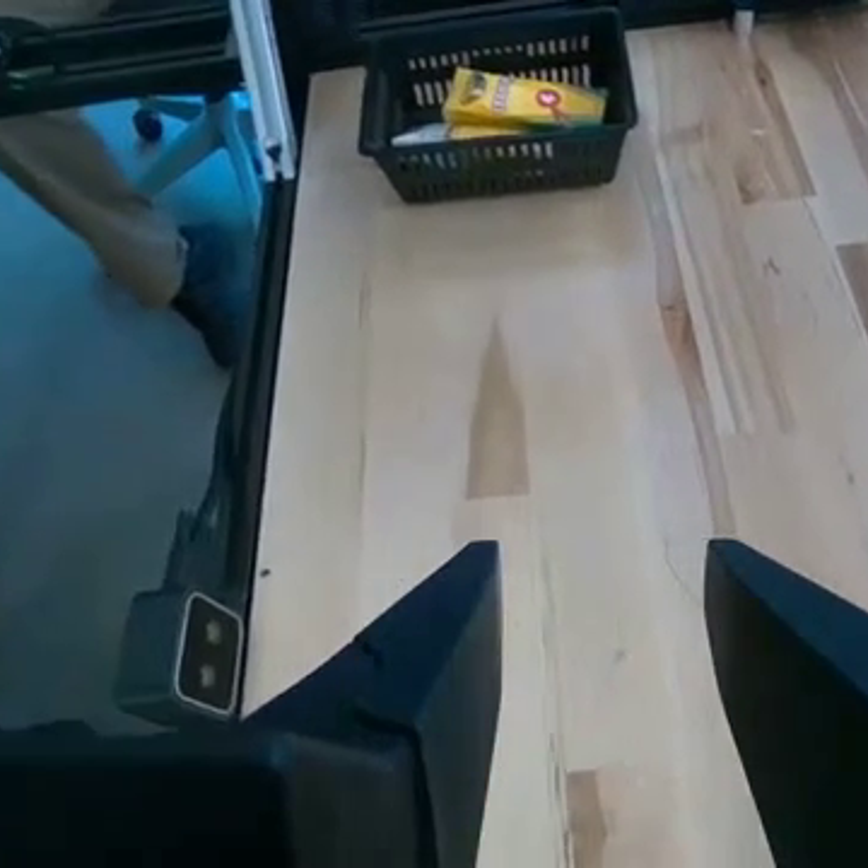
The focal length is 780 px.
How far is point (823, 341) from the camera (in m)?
0.41
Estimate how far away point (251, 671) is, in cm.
34.8
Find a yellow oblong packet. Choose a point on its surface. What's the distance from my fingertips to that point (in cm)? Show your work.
Where the fingertips would meet: at (618, 568), depth ≈ 10.9 cm
Yellow oblong packet: at (493, 100), depth ≈ 47.4 cm
Forward = object depth - fingertip depth = 47.4 - 10.9 = 36.5 cm
Right of the fingertips ≈ -4.1 cm
Down from the fingertips ≈ -22.3 cm
Total distance = √(forward² + right² + down²) = √(36.5² + (-4.1)² + (-22.3)²) = 43.0 cm
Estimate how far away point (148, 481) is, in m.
1.37
